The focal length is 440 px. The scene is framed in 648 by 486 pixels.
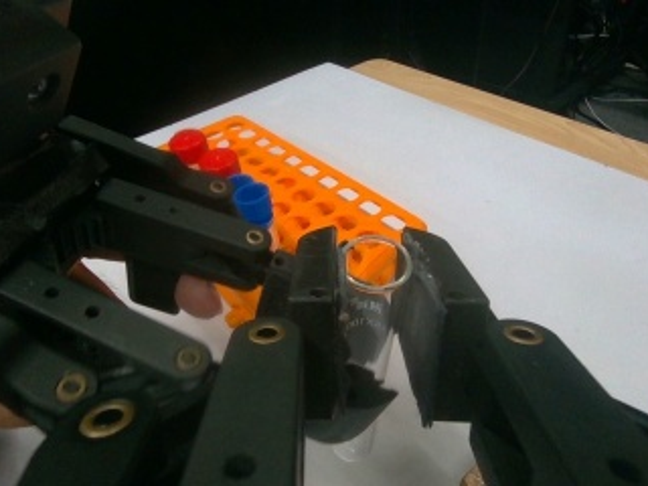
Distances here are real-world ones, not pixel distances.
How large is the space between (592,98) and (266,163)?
6.041 feet

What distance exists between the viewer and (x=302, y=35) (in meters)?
1.391

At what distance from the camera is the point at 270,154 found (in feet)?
1.204

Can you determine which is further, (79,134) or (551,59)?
(551,59)

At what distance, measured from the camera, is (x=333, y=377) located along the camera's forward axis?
0.251 feet

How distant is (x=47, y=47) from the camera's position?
11.0cm

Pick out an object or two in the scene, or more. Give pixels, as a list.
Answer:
- clear glass test tube (367,312)

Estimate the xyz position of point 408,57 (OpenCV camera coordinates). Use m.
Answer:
(0.304, -0.669, 1.582)

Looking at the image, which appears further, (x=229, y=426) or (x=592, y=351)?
(x=592, y=351)

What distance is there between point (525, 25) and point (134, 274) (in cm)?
153.2

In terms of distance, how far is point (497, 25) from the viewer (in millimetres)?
1384

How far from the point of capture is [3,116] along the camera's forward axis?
10.6 centimetres

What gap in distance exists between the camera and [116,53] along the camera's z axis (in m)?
0.962

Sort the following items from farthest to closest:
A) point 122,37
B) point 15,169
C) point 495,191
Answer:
point 122,37 > point 495,191 > point 15,169

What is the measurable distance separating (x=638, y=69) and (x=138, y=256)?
218.8cm

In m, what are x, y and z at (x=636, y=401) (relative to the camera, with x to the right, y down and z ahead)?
(0.168, 0.085, 0.233)

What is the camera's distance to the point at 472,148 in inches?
16.94

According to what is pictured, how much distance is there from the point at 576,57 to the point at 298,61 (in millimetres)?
1017
